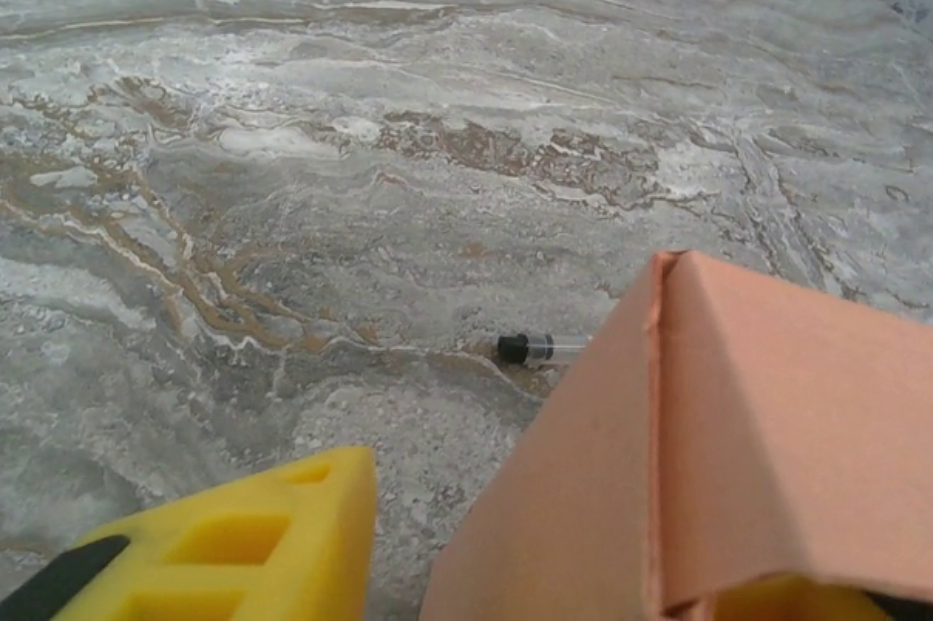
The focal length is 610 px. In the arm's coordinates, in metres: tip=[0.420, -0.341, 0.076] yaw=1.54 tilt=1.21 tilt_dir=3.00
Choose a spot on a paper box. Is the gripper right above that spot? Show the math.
Paper box: pixel (742, 434)
Going straight down, the gripper lands at: (396, 577)
Error right in the image ≈ 0.013 m
Error up in the image ≈ -0.013 m, after correcting for the viewing angle (in raw pixels, the point is above the landing spot)
Image right, in the arm's axes = (cos(yaw), sin(yaw)) = (cos(1.54), sin(1.54)) = (0.031, 1.000)
Image up, in the arm's axes = (-sin(yaw), cos(yaw)) = (-1.000, 0.031)
Move = error right · image right + error up · image up = 0.013 · (0.031, 1.000) + (-0.013) · (-1.000, 0.031) = (0.013, 0.013) m
Goal = tip + move = (0.420, -0.341) + (0.013, 0.013) = (0.433, -0.328) m
Distance to move = √(0.013² + 0.013²) = 0.018 m
Lined up (within 0.02 m)? 0.018 < 0.02, so yes
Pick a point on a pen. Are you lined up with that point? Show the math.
Pen: pixel (536, 349)
Going straight down, the gripper lands at: (396, 577)
Error right in the image ≈ 0.035 m
Error up in the image ≈ 0.060 m
Image right, in the arm's axes = (cos(yaw), sin(yaw)) = (cos(1.54), sin(1.54)) = (0.031, 1.000)
Image up, in the arm's axes = (-sin(yaw), cos(yaw)) = (-1.000, 0.031)
Move = error right · image right + error up · image up = 0.035 · (0.031, 1.000) + 0.060 · (-1.000, 0.031) = (-0.059, 0.037) m
Goal = tip + move = (0.420, -0.341) + (-0.059, 0.037) = (0.361, -0.304) m
Distance to move = √((-0.059)² + 0.037²) = 0.070 m
Lined up (within 0.02 m)? 0.070 ≥ 0.02, so no
